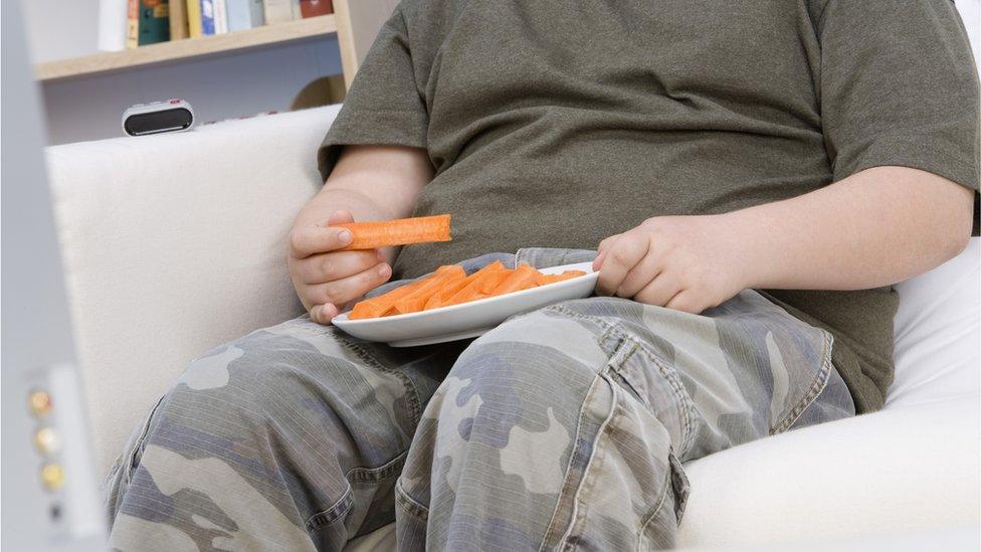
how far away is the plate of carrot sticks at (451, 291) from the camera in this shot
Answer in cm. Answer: Roughly 140.7 centimeters from the viewpoint.
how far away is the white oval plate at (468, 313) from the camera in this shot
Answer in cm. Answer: Roughly 132.5 centimeters from the viewpoint.
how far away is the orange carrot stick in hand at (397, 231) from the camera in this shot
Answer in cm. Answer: Roughly 150.2 centimeters from the viewpoint.
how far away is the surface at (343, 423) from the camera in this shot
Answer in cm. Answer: Roughly 135.5 centimeters from the viewpoint.
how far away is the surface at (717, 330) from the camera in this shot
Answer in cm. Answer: Roughly 137.9 centimeters from the viewpoint.
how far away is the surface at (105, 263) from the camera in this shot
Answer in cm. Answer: Roughly 150.1 centimeters from the viewpoint.
